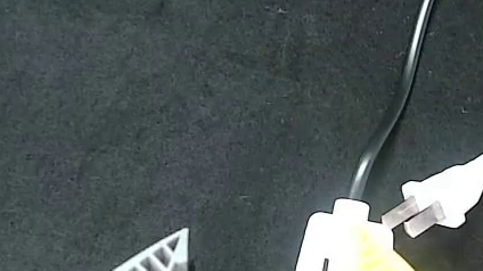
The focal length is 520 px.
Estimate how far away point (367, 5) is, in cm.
21.7
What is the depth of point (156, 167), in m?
0.20
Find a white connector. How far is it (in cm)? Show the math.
Position in the image: (439, 199)
Edge pixels: (441, 172), (462, 224)
Apparent span = √((462 - 441)² + (224 - 172)²) = 56 px
Physical span ≈ 2.0 cm
Distance = focal length × physical span / apparent span = 520 × 2.0 / 56 = 18.6 cm
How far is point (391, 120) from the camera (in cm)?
19.6
